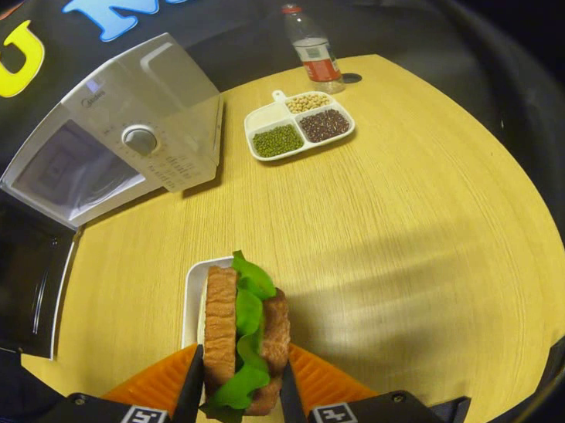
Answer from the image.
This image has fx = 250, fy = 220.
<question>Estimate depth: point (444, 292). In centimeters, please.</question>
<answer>About 17.8 centimeters from the camera.</answer>
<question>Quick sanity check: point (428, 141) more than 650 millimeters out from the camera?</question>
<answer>No</answer>
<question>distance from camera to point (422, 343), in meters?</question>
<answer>The depth is 0.159 meters.</answer>
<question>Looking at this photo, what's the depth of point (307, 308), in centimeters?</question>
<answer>Looks like 21.3 centimeters.</answer>
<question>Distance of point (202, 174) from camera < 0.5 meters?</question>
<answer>Yes</answer>
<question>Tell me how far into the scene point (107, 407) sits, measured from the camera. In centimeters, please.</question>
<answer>Around 4.3 centimeters.</answer>
